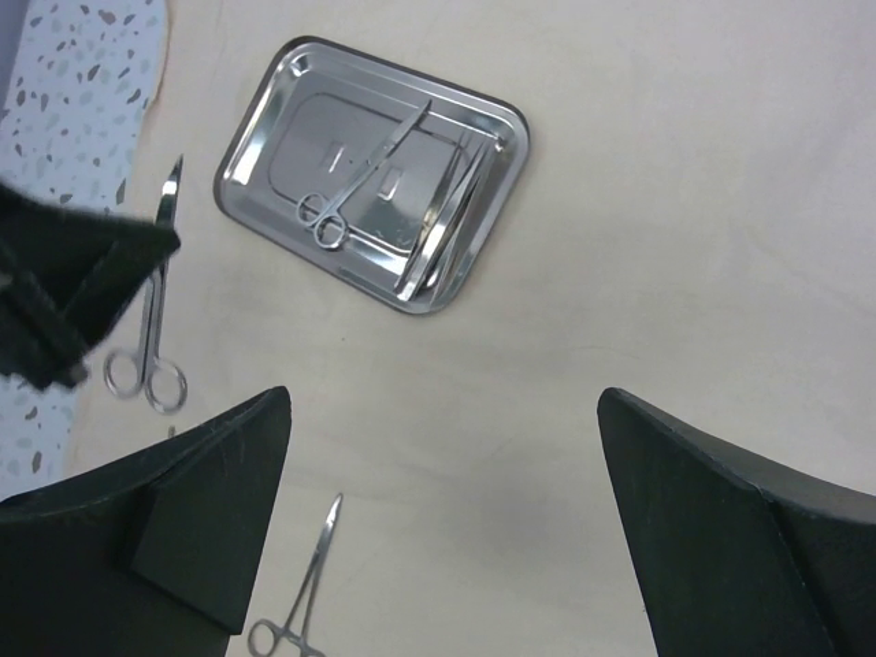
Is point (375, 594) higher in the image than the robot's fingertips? No.
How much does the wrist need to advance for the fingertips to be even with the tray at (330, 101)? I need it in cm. Approx. 34.2 cm.
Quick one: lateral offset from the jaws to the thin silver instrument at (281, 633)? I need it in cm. 12.3 cm left.
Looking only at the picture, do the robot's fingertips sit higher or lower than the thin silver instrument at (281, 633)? Higher.
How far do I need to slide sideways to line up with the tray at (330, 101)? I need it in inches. 3.7 in left.
